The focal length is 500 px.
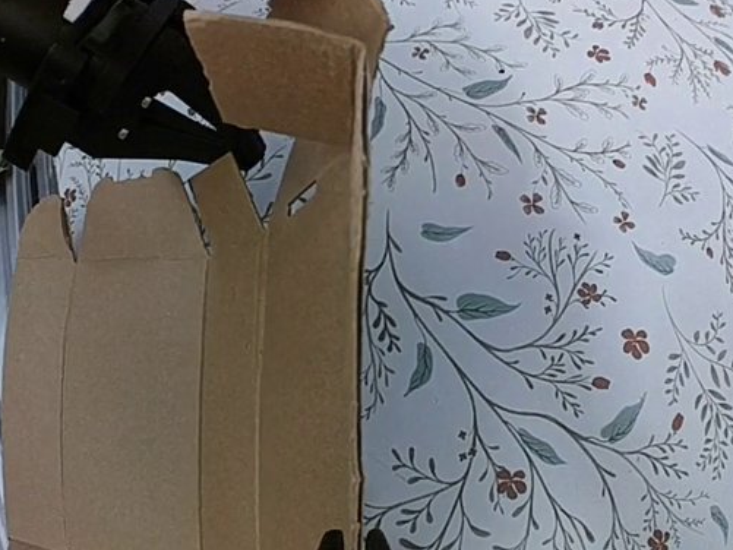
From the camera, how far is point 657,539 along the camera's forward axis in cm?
19.7

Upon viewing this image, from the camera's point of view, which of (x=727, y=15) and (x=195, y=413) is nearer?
(x=195, y=413)

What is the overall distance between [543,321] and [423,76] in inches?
6.66

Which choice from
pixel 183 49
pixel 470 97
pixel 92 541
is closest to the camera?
pixel 183 49

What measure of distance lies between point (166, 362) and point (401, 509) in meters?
0.132

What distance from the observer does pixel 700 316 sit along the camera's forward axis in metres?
0.232

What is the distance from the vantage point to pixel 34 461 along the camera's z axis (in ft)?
0.683

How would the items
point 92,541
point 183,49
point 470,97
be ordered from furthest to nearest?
point 470,97 > point 92,541 > point 183,49

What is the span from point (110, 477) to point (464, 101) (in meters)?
0.289

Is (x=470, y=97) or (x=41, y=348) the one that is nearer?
(x=41, y=348)

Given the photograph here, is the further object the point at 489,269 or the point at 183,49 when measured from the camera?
the point at 489,269

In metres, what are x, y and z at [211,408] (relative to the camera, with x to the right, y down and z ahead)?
(-0.068, 0.059, 0.208)

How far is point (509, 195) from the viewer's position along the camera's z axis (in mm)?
266

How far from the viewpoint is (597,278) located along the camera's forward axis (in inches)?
9.66

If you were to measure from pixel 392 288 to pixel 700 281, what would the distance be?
0.575ft

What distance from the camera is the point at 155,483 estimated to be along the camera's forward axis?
8.17 inches

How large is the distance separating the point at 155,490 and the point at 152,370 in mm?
58

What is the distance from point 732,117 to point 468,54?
0.192 meters

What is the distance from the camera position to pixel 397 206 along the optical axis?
271mm

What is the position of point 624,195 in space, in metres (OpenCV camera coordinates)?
(0.148, -0.047, 0.260)

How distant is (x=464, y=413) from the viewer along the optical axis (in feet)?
0.757

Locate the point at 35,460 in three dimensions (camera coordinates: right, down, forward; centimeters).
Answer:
(-17.2, 9.6, 20.8)

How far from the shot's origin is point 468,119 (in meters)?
0.286
